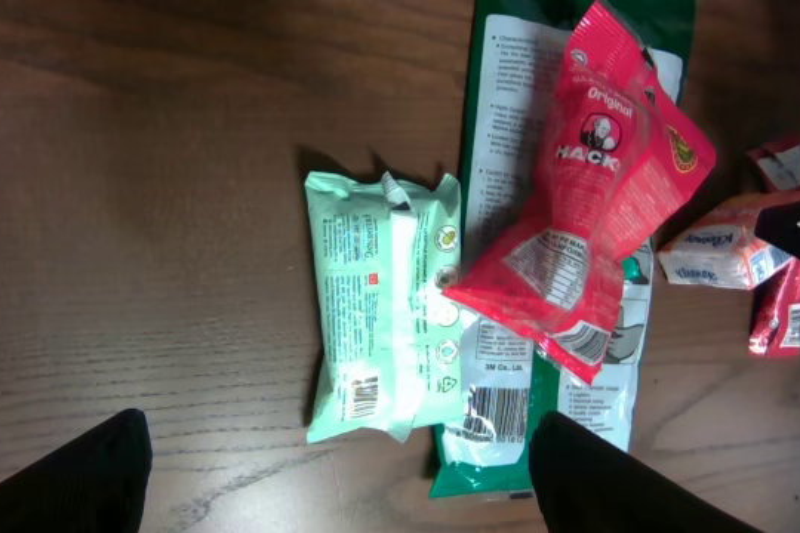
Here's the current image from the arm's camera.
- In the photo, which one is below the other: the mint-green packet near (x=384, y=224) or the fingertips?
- The fingertips appear below the mint-green packet near (x=384, y=224) in the photo.
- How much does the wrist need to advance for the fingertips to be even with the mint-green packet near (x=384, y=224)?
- Looking down the gripper's axis, the fingertips are behind the mint-green packet near (x=384, y=224) by 13.7cm.
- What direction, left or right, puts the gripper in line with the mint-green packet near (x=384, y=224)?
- In the photo, the mint-green packet near (x=384, y=224) is found to the right of the gripper.
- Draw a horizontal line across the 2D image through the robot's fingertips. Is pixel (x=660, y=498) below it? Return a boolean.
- True.
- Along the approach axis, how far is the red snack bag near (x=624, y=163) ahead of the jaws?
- The red snack bag near (x=624, y=163) lies ahead of the gripper tips, along the gripper axis, by 14.2cm.
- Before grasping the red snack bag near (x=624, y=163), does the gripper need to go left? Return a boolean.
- false
